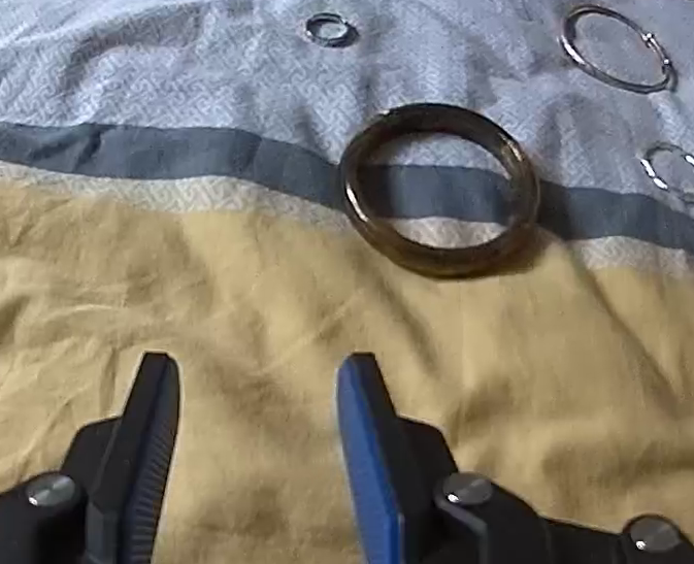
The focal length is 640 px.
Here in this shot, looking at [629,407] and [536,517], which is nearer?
[536,517]

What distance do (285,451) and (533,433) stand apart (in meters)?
0.075

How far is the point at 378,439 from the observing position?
9.8cm

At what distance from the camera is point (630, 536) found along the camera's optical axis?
77 mm

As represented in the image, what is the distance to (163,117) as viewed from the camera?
0.242 meters

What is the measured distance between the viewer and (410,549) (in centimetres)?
7.8

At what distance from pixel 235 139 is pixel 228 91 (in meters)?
0.028

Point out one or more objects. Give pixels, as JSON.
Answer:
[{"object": "small ring", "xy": [333, 29]}, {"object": "dark brown bangle", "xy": [439, 192]}, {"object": "large silver bangle", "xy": [617, 50]}]

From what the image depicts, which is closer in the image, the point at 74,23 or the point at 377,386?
the point at 377,386

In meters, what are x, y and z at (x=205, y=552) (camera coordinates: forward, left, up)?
(0.157, 0.035, -0.073)

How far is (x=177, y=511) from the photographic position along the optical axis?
160mm

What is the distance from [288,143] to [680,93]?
218 millimetres

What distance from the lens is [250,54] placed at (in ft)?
0.869

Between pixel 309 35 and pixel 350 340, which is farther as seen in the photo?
pixel 309 35

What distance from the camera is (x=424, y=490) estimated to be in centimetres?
8.7

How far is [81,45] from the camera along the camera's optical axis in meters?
0.257

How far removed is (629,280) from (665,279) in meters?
0.018

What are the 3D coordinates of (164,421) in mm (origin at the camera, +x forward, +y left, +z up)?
(103, 30, -24)
